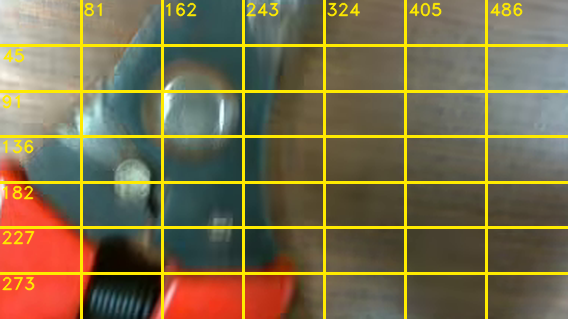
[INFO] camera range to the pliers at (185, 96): 7.3 centimetres
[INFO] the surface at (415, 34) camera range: 8.4 centimetres
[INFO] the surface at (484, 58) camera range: 8.8 centimetres
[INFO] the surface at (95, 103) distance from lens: 7.1 centimetres
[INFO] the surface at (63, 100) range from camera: 7.4 centimetres
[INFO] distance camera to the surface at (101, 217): 7.3 centimetres
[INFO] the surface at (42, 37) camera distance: 7.1 centimetres
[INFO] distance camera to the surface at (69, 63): 7.3 centimetres
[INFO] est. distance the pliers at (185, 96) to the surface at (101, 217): 2.3 centimetres
